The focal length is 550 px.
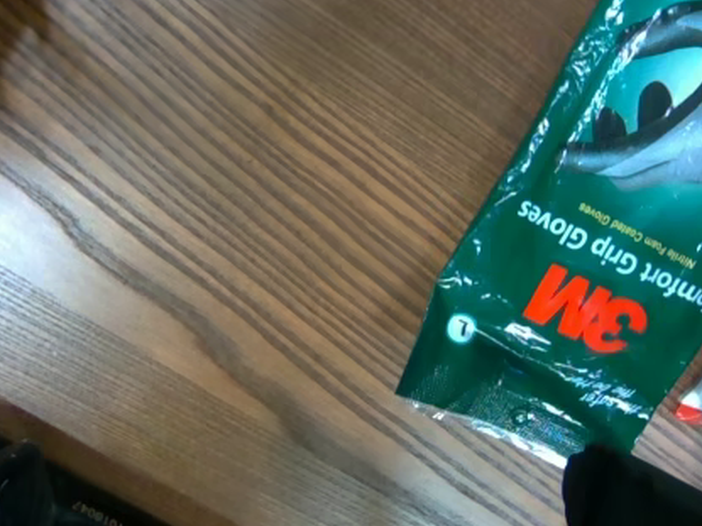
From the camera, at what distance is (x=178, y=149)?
0.247 meters

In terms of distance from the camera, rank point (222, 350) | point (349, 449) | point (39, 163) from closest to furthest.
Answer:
point (39, 163)
point (222, 350)
point (349, 449)

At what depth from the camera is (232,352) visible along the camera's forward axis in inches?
10.86

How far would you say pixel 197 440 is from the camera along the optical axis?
0.944 ft

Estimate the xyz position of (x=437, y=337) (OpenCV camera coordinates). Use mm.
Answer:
(41, 36, 266)

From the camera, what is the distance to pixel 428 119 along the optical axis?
25.4 cm

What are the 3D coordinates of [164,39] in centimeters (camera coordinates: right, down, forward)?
(-8.1, -9.6, 23.4)

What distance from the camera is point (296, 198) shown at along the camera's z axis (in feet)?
0.846

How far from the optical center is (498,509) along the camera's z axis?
317 millimetres

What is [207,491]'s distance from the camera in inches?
11.68

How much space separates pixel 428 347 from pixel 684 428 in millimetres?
164

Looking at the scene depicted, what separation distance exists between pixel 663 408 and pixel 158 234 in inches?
11.18

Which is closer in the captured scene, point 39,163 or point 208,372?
point 39,163

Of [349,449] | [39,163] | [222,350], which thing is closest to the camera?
[39,163]

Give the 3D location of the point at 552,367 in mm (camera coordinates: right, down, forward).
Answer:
(100, 52, 278)

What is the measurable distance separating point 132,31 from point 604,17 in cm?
20.1

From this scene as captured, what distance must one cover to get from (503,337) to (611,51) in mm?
134

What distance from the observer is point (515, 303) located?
26.7 cm

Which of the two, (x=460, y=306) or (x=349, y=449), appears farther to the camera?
(x=349, y=449)

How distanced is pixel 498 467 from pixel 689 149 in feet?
0.612

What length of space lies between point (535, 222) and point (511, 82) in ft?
0.210

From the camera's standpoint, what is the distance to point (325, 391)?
28.6 cm
